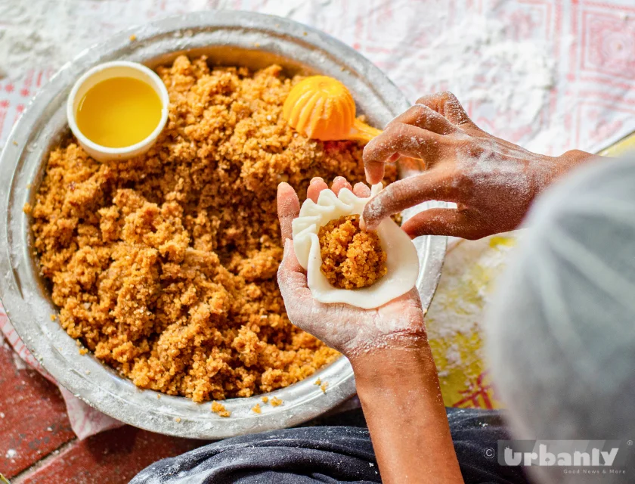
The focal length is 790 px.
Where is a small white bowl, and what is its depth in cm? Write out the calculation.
Pixel: (102, 76)
Edge pixels: (97, 160), (131, 62)
Size in pixels = √((131 − 97)² + (160 − 62)²) = 104 px
Actual size ≈ 8.1 cm
Depth = focal length × actual size / size in pixels = 790 × 8.1 / 104 = 61.5 cm
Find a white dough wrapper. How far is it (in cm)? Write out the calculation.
Pixel: (386, 235)
Edge pixels: (300, 212), (409, 290)
Size in pixels = √((409 − 300)² + (290 − 212)²) = 134 px
Actual size ≈ 9.4 cm
Depth = focal length × actual size / size in pixels = 790 × 9.4 / 134 = 55.4 cm
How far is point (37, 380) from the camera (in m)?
0.70
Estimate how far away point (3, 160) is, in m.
0.60
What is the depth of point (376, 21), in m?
0.79
